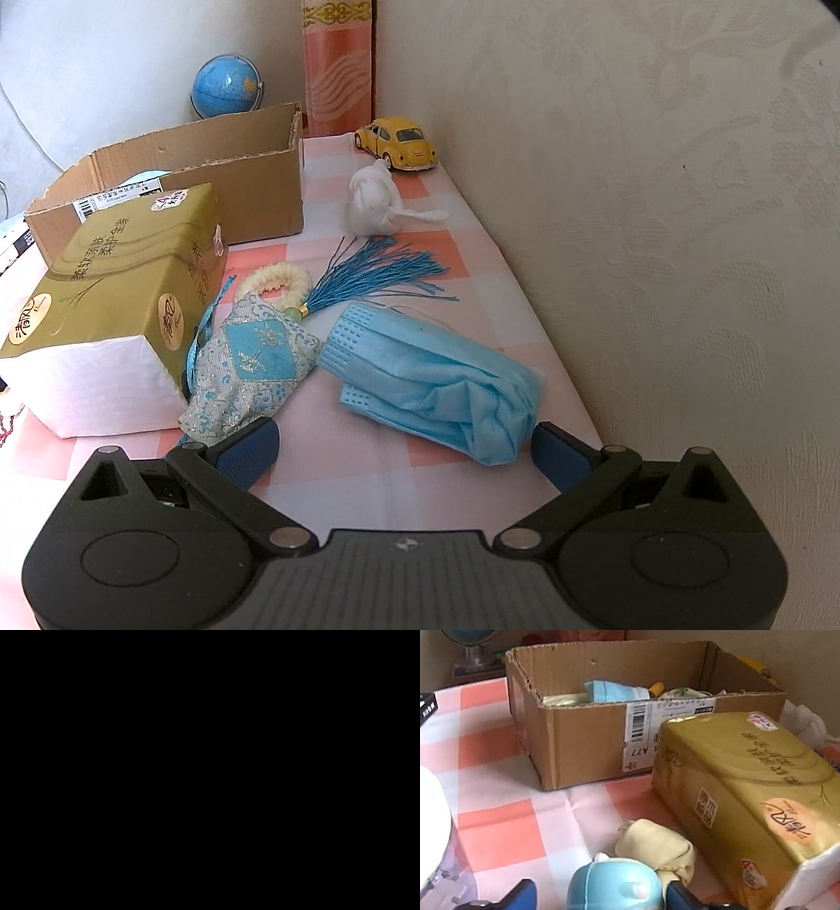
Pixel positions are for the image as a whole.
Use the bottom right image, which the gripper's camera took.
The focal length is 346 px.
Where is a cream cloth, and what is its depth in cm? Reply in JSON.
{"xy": [657, 849], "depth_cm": 18.3}
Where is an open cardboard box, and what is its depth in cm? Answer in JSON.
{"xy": [588, 735], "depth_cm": 22.6}
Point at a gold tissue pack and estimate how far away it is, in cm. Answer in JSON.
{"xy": [758, 801], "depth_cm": 16.1}
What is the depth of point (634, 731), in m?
0.236
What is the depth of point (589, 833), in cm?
22.3
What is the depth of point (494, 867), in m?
0.200
